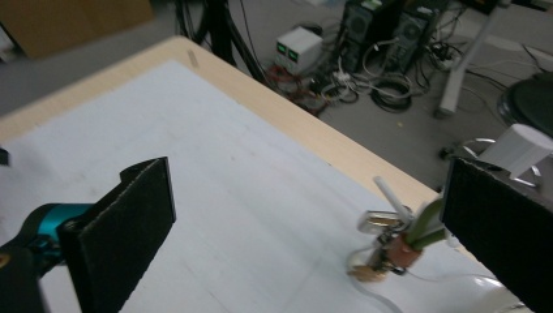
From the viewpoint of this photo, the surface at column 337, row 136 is 0.50m away.
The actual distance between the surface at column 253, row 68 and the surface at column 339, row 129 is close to 0.52m.
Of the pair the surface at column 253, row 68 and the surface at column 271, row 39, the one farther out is the surface at column 271, row 39.
